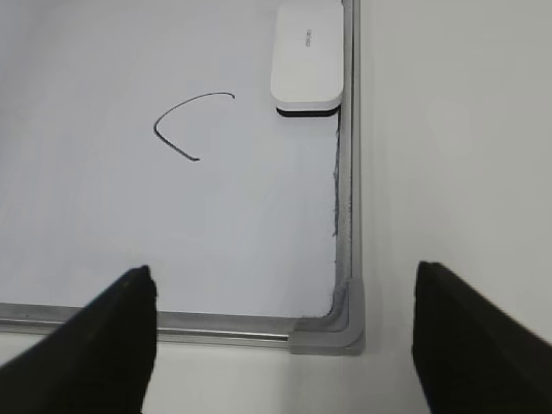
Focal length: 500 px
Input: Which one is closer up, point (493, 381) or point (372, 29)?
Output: point (493, 381)
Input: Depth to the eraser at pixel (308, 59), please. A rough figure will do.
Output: around 455 mm
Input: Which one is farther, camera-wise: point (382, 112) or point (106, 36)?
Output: point (106, 36)
